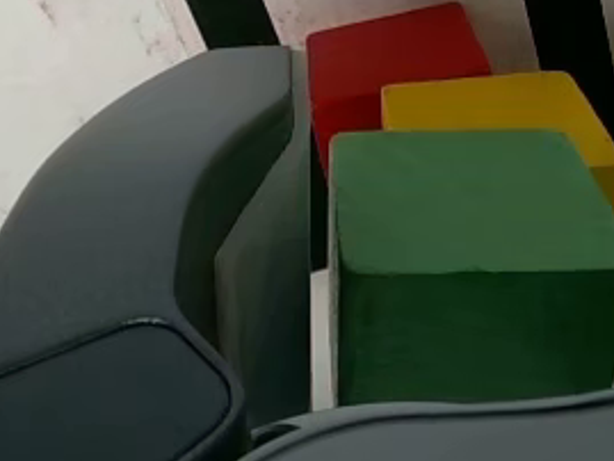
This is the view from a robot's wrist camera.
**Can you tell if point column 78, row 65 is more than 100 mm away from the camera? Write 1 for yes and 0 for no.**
1

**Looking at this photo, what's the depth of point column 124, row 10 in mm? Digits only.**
220

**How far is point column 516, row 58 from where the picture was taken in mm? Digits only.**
232

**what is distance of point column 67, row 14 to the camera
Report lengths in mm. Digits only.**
220

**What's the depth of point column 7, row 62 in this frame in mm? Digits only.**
227

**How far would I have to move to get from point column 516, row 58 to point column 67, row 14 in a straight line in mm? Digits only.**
116

